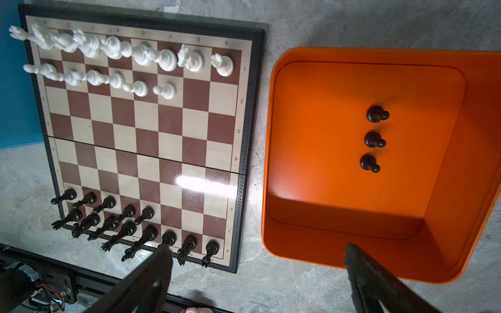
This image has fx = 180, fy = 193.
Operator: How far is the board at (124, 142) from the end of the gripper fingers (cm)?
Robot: My estimate: 22.3 cm.
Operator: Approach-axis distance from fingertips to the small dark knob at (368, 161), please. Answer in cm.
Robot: 10.4 cm more.
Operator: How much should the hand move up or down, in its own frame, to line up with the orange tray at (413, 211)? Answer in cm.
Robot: The TCP, moving up or down in the gripper's own frame to center on the orange tray at (413, 211), needs to go 5.9 cm down.
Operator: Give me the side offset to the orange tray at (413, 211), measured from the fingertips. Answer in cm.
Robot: Roughly 18.1 cm right for the orange tray.
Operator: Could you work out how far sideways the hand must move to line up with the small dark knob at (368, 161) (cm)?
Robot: Roughly 12.0 cm right for the small dark knob at (368, 161).
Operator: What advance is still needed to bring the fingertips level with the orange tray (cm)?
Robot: About 9.1 cm along the axis.
